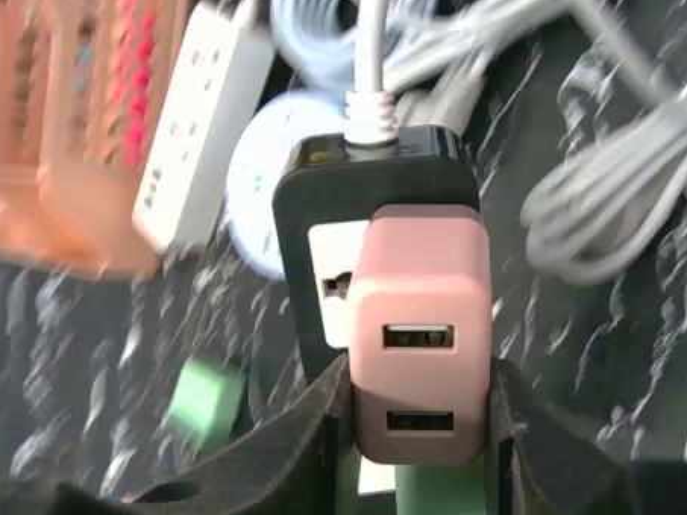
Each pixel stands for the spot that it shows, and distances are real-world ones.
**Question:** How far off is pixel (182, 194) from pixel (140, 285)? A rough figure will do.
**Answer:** My estimate is 8 cm.

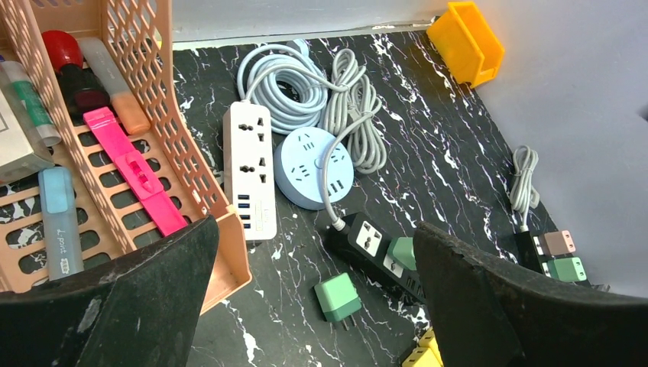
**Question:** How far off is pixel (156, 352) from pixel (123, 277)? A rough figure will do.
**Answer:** My estimate is 3 cm.

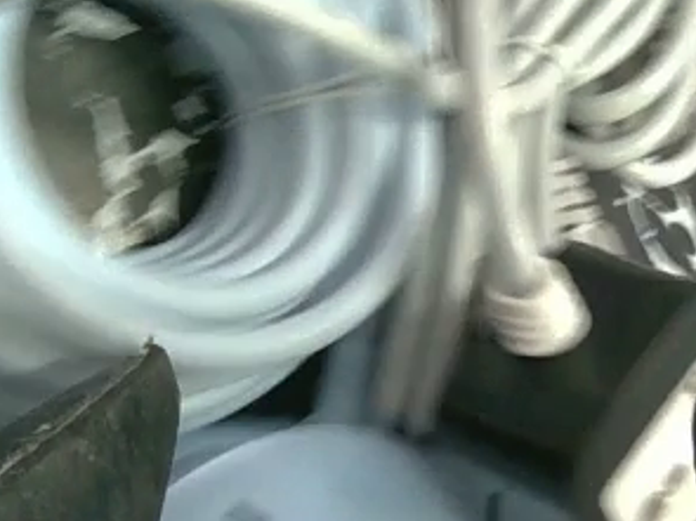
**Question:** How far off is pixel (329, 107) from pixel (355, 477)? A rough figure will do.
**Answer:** My estimate is 7 cm.

